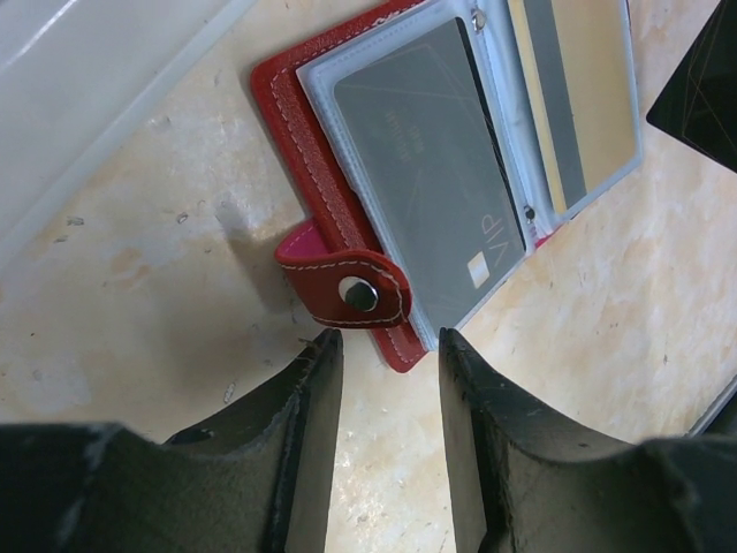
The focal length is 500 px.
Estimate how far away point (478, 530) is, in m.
0.081
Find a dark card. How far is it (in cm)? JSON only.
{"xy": [410, 98], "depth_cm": 13.9}
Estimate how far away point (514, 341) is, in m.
0.210
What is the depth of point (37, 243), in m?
0.103
